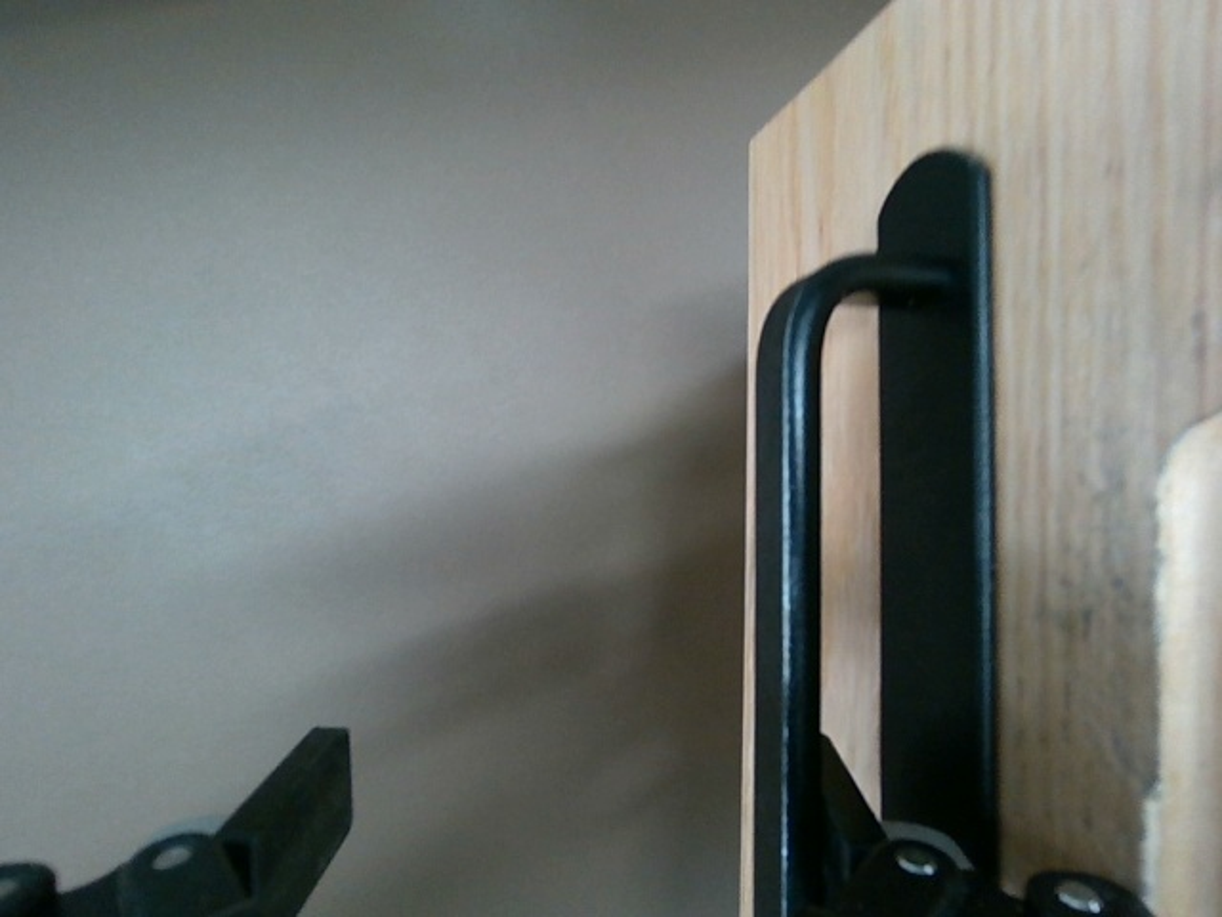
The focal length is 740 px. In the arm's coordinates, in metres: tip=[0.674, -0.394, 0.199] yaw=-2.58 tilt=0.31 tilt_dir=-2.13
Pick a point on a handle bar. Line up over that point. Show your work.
Handle bar: at (783, 574)
Where the gripper would land: (472, 561)
Offset right in the image ≈ 0.031 m
Offset up in the image ≈ 0.035 m
Image right, in the arm's axes = (cos(yaw), sin(yaw)) = (cos(-2.58), sin(-2.58)) = (-0.846, -0.533)
Image up, in the arm's axes = (-sin(yaw), cos(yaw)) = (0.533, -0.846)
Move = offset right × image right + offset up × image up = 0.031 × (-0.846, -0.533) + 0.035 × (0.533, -0.846) = (-0.008, -0.046) m
Target = tip + move = (0.674, -0.394) + (-0.008, -0.046) = (0.666, -0.440) m
Distance to move = √((-0.008)² + (-0.046)²) = 0.047 m
Lined up to begin with (within 0.02 m)? 0.047 ≥ 0.02, so no
